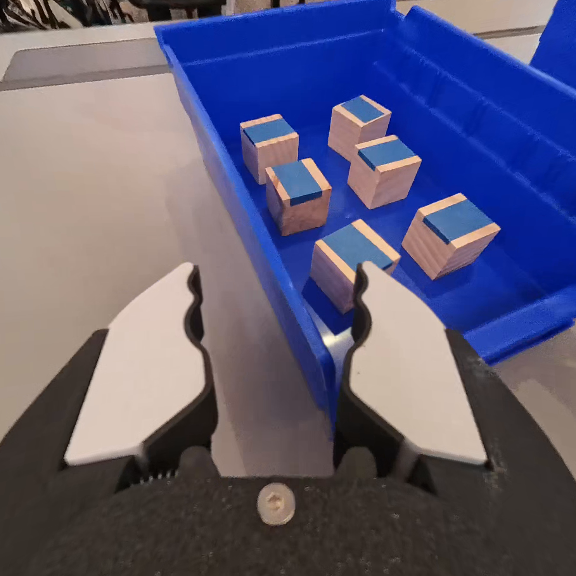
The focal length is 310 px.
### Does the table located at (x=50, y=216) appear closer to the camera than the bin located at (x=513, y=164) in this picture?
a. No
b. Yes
a

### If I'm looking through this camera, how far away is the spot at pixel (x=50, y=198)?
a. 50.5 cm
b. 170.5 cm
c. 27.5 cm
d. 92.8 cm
c

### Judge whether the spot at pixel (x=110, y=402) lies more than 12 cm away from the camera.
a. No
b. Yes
a

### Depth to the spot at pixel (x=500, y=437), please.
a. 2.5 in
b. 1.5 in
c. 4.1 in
a

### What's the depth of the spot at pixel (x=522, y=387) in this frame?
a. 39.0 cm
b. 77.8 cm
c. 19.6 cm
c

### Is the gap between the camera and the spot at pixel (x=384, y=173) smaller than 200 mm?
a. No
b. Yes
a

